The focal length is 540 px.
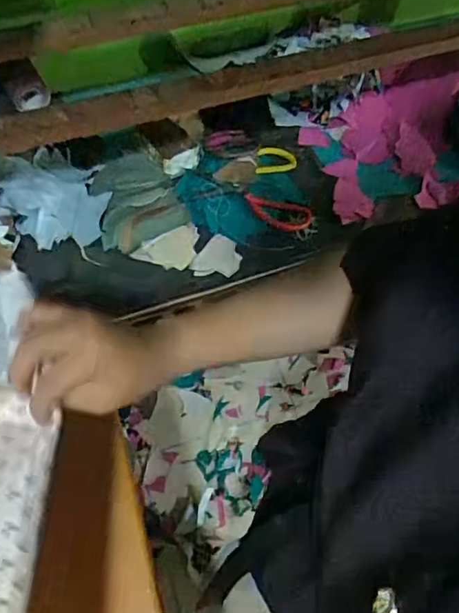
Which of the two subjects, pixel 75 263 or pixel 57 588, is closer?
pixel 57 588

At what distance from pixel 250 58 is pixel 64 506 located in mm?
844

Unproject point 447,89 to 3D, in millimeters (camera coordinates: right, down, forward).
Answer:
(377, -374, 931)

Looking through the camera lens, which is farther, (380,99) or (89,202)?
(380,99)

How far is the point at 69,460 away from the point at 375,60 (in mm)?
625

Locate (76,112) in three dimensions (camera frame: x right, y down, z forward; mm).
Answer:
(-173, -219, 605)

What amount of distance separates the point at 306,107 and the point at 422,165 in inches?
8.94

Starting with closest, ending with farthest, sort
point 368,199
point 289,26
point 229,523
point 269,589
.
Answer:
1. point 269,589
2. point 368,199
3. point 289,26
4. point 229,523

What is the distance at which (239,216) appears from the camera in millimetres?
840

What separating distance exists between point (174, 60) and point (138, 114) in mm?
400

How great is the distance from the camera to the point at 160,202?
81.4cm

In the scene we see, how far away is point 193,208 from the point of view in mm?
827

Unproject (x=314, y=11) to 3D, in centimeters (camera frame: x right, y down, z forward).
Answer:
(14.6, -50.8, 92.5)

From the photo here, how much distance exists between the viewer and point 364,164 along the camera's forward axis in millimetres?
915

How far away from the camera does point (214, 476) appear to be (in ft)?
4.233

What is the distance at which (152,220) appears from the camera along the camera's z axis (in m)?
0.812

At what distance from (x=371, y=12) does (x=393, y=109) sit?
0.663ft

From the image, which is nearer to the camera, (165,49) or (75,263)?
(75,263)

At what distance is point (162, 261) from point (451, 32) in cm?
49.4

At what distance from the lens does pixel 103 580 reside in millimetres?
616

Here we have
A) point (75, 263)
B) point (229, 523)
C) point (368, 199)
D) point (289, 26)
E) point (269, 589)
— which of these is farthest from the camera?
point (229, 523)

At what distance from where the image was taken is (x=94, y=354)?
0.369 meters

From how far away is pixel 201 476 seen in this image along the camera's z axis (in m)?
1.297
